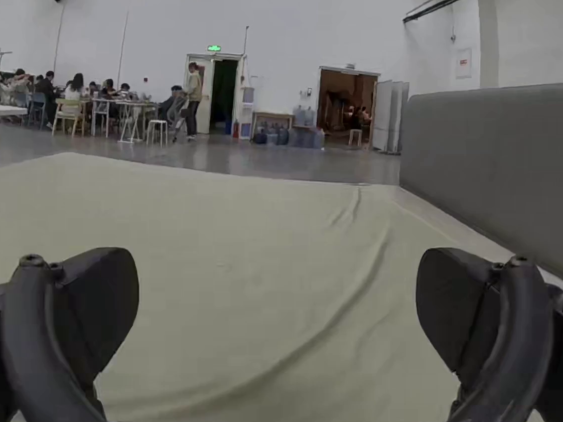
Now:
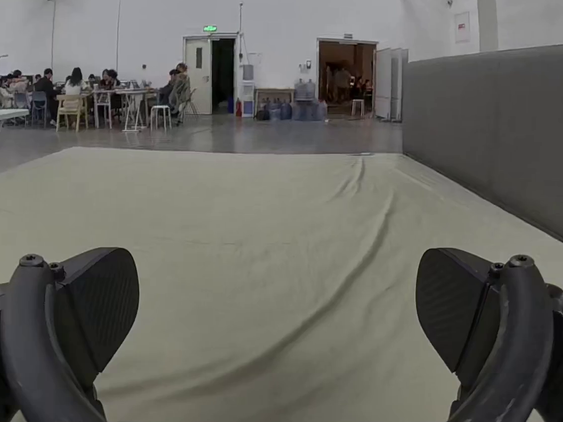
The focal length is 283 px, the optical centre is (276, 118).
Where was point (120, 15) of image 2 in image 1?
[127, 26]
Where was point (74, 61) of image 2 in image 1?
[77, 66]
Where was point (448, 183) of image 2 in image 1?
[444, 217]
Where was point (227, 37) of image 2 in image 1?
[230, 58]
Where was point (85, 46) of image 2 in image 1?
[89, 52]
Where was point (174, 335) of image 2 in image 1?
[161, 352]
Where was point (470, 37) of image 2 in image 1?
[471, 73]
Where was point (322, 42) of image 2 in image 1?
[324, 70]
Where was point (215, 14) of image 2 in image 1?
[220, 34]
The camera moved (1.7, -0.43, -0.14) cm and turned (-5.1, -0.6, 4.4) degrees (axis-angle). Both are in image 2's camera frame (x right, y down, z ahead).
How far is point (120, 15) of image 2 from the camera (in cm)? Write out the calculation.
Match in image 1: (127, 26)
Lens distortion: too large to triangulate
Depth ~ 682.7 cm
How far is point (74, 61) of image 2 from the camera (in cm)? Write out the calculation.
Match in image 1: (77, 66)
Lens distortion: too large to triangulate
Depth ~ 685.4 cm
